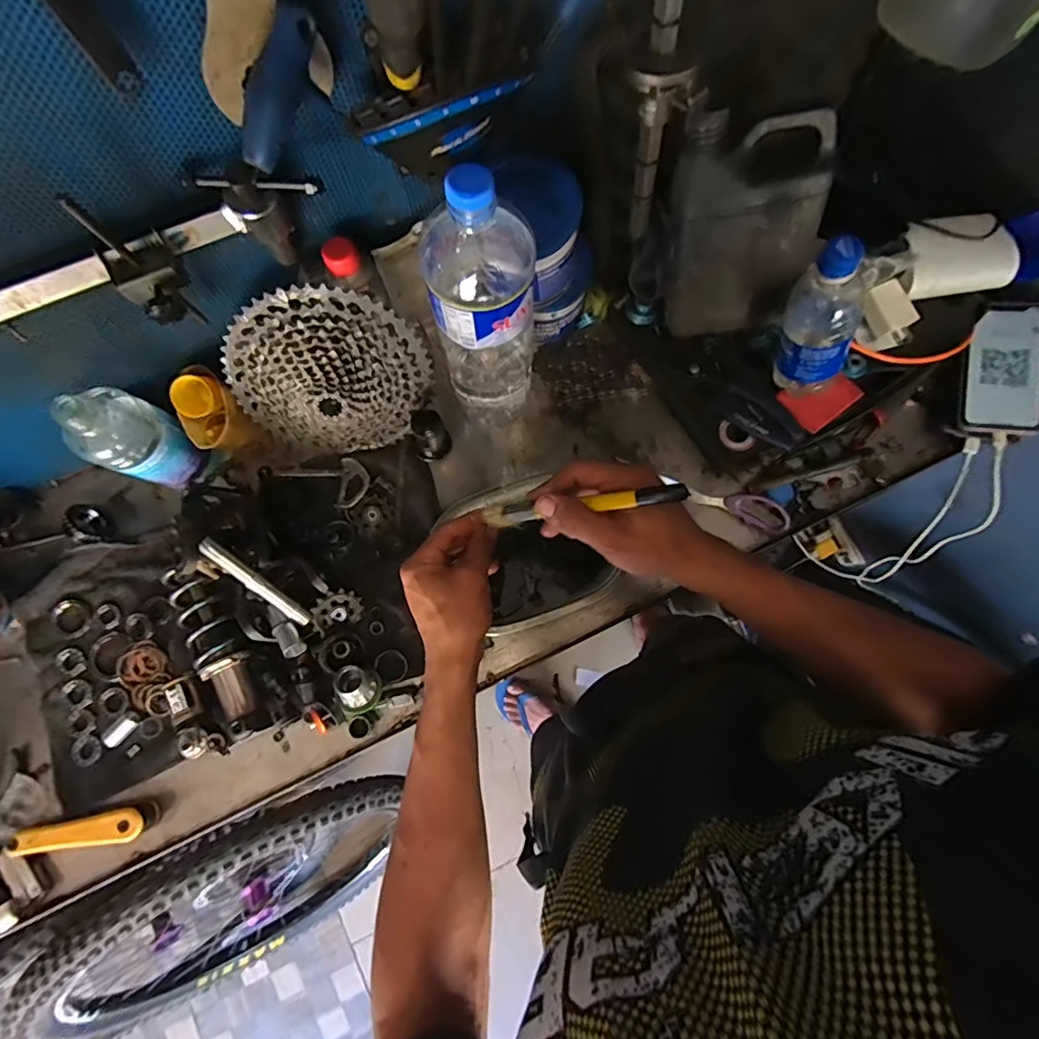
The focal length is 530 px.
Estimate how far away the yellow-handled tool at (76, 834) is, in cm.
53.7
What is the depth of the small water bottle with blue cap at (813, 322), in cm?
49.1
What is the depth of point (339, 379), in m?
0.51
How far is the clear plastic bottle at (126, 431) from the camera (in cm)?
52.7
